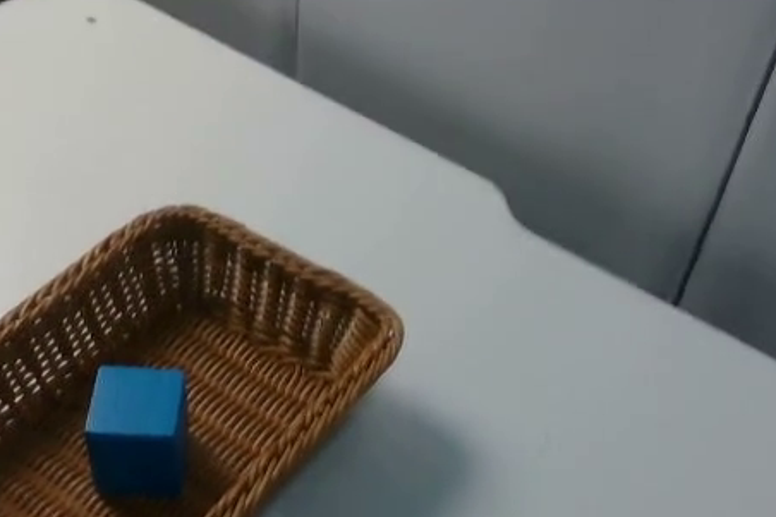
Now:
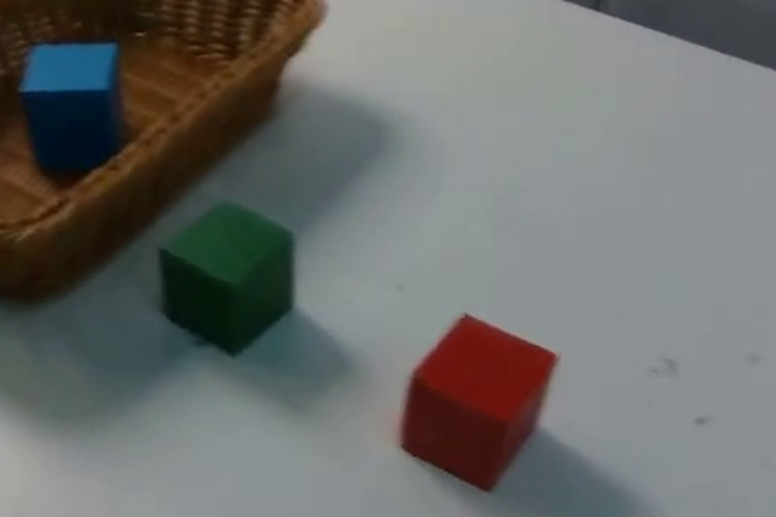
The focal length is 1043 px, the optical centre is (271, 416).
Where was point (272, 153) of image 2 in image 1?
[339, 476]
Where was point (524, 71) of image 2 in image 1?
[605, 385]
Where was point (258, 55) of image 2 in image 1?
[334, 401]
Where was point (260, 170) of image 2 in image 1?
[326, 499]
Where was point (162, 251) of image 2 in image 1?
out of view
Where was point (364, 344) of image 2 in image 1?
out of view
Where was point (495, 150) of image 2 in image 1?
[574, 491]
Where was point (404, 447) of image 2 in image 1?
out of view
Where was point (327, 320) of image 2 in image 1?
out of view
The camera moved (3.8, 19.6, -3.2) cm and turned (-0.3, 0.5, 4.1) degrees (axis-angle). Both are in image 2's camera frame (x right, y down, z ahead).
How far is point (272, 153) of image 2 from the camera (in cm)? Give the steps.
Match in image 1: (339, 476)
Lens distortion: small
Corrected for the turn = (339, 476) rotated by (0.3, -0.5, -4.1) degrees = (334, 466)
Parallax in y = 466 − 153 = 313 px
Pixels from centre = 466 − 416 = 50 px
Depth = (focal length × move down − pixels from centre × move ahead) / parallax = (1043 × 19.6 − 50 × (-3.2)) / 313 = (20442.8 − (-160)) / 313 = 20602.8 / 313 = 65.8 cm
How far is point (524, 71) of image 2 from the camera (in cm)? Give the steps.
Match in image 1: (605, 385)
Lens distortion: small
Corrected for the turn = (605, 385) rotated by (0.3, -0.5, -4.1) degrees = (592, 356)
Parallax in y = 356 − 71 = 285 px
Pixels from centre = 356 − 416 = -60 px
Depth = (focal length × move down − pixels from centre × move ahead) / parallax = (1043 × 19.6 − (-60) × (-3.2)) / 285 = (20442.8 − 192) / 285 = 20250.8 / 285 = 71.1 cm
